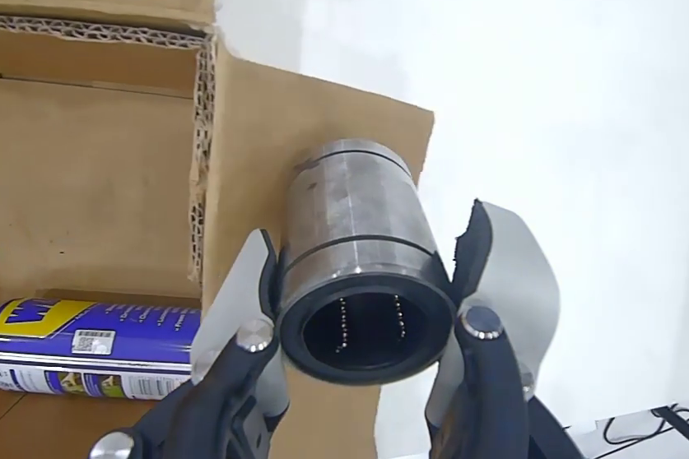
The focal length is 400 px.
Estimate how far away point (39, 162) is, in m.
0.28
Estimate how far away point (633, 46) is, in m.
0.29
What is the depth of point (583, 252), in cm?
33.3
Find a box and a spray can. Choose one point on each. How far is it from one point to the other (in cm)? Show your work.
Box: pixel (52, 119), depth ≈ 27.2 cm
Spray can: pixel (33, 345), depth ≈ 25.3 cm
Gap in the image plane ≈ 15.5 cm
Depth gap = 27.2 − 25.3 = 1.9 cm
Straight-line distance = √(gap in the image plane² + depth gap²) = √(15.5² + 1.9²) = 15.6 cm
